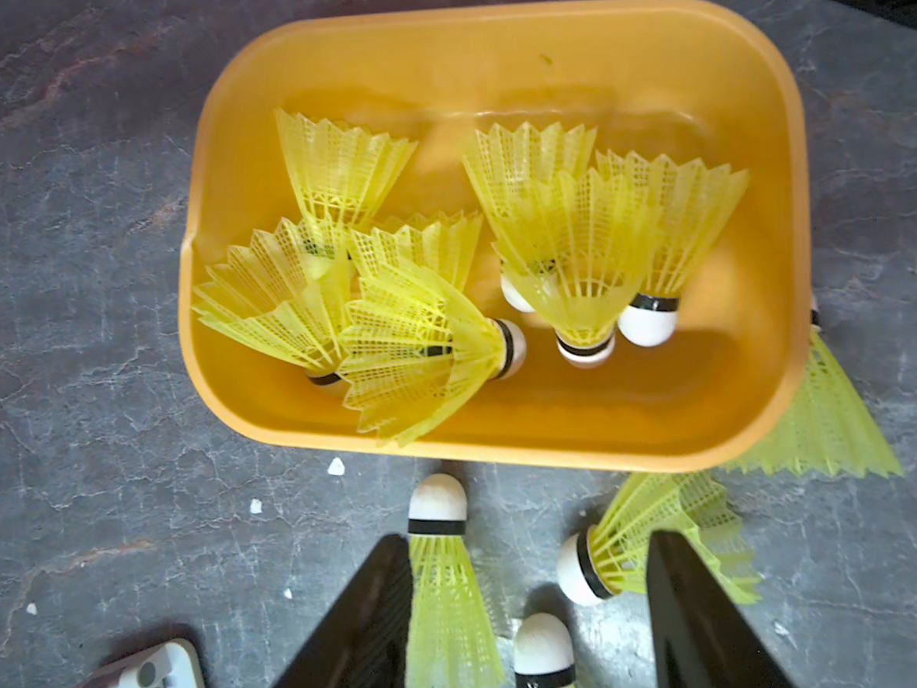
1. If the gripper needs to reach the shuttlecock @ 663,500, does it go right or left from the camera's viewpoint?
Right
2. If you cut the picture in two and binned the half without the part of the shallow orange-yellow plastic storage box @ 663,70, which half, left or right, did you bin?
Left
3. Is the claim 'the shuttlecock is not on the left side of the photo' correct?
Yes
